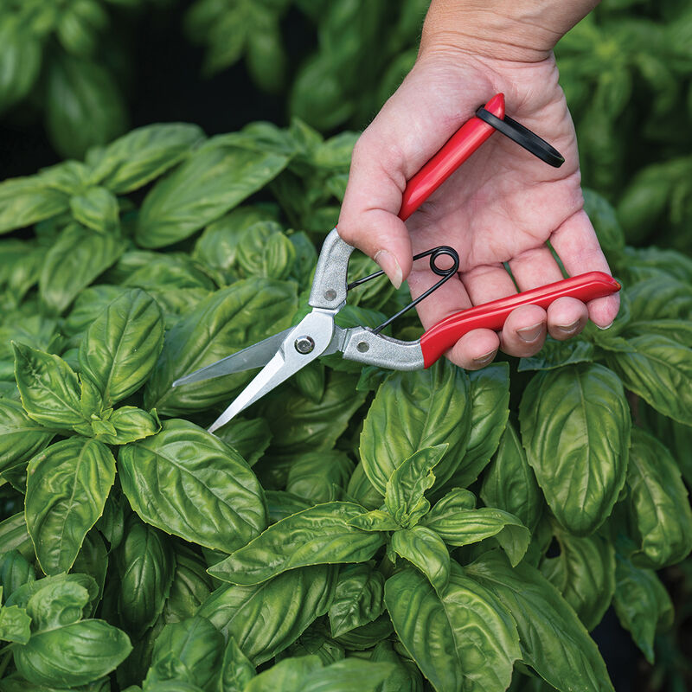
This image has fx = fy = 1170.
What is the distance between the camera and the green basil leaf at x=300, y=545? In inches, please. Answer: Around 17.8 in
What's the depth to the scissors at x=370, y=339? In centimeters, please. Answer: Around 49.5 cm
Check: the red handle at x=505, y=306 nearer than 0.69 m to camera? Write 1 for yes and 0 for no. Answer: 1
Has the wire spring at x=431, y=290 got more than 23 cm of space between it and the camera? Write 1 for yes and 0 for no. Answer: 1
